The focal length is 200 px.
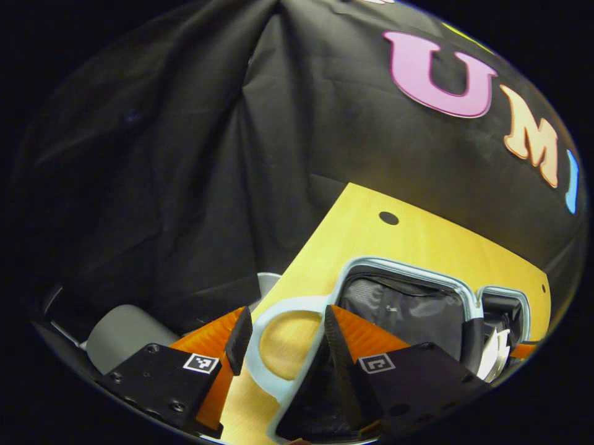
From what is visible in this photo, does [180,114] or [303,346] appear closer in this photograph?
[303,346]

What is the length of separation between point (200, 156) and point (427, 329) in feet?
2.19

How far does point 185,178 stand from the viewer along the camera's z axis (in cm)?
49.6

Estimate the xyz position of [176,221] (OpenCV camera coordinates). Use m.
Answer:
(-0.367, -0.005, 0.526)

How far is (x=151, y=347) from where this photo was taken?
5.3 centimetres

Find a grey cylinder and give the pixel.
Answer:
(122, 334)

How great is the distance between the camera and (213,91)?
40.0cm

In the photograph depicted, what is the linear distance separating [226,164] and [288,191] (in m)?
0.24

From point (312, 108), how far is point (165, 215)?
1.840 feet

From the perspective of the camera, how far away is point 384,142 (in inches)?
18.63

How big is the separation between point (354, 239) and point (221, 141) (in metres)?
0.49

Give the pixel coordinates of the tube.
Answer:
[493,355]

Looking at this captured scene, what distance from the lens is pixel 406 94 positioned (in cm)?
35.3

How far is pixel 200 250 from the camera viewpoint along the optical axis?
0.62 m

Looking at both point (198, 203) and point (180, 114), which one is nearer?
point (180, 114)

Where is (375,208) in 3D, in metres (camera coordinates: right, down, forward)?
(0.207, -0.042, 0.490)

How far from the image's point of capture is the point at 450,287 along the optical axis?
0.21m

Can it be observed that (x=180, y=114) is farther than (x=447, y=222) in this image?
No

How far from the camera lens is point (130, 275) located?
0.44 meters
